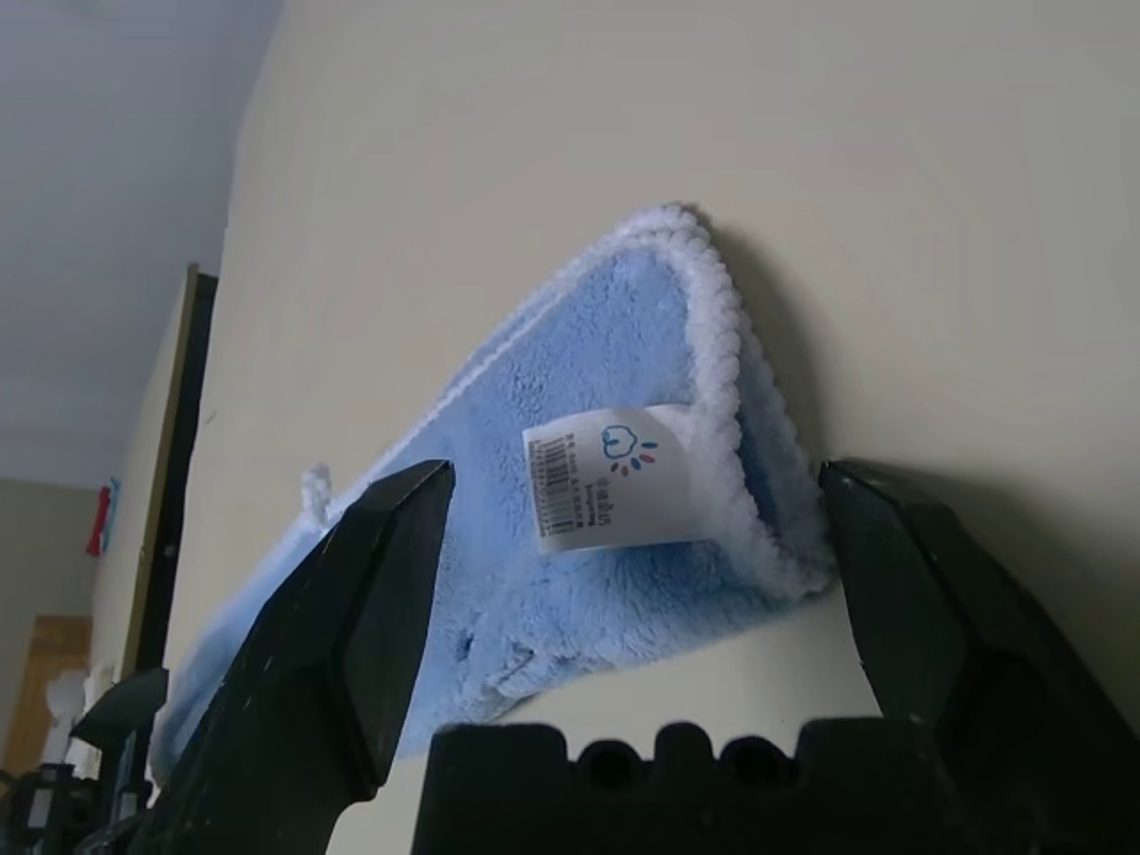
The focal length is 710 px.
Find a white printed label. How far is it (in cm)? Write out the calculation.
Position in the image: (613, 478)
Endpoints: (534, 491), (691, 468)
Span in the image = √((691 − 534)² + (491 − 468)²) = 159 px
Actual span ≈ 2.5 cm
Depth = focal length × actual span ÷ span in the image = 710 × 2.5 ÷ 159 = 11.2 cm
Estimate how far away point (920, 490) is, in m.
0.099
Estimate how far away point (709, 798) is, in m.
0.061
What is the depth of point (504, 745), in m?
0.069
